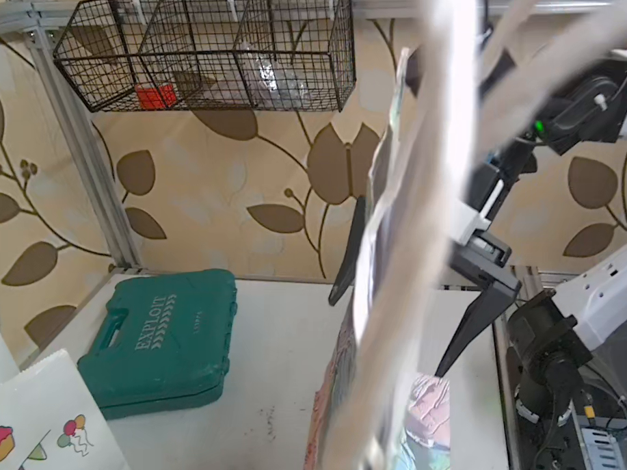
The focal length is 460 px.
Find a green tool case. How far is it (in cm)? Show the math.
Pixel: (152, 365)
Edges: (88, 351), (230, 336)
Size in the image = sqrt((230 - 88)^2 + (351 - 336)^2) = 143 px
Real size ≈ 19.6 cm
Distance = focal length * real size / size in the image = 460 * 19.6 / 143 = 63.0 cm
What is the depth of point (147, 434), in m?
0.585
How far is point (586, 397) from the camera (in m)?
0.596
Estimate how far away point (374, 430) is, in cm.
8.0
